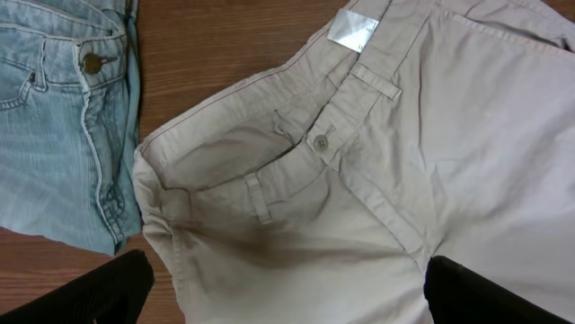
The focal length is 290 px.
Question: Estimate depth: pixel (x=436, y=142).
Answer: Approximately 312 millimeters.

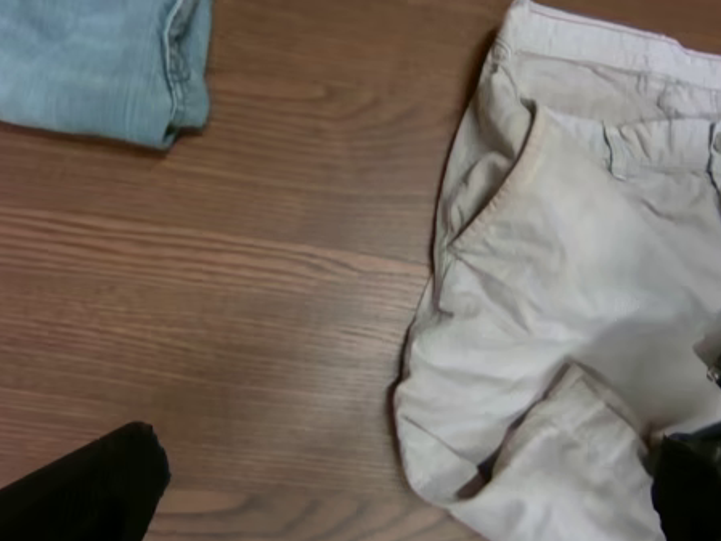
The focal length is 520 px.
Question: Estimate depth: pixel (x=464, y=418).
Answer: Approximately 331 millimeters.

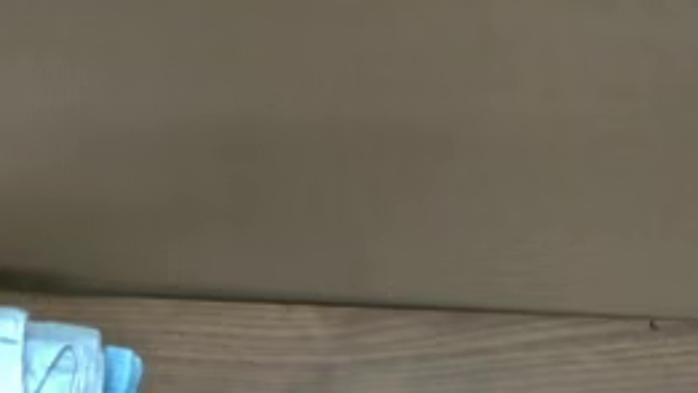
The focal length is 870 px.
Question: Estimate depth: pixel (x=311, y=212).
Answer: Approximately 514 millimeters.

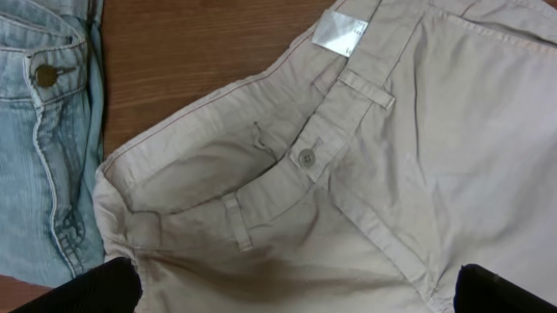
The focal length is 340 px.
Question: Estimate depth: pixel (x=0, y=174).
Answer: Approximately 315 millimeters.

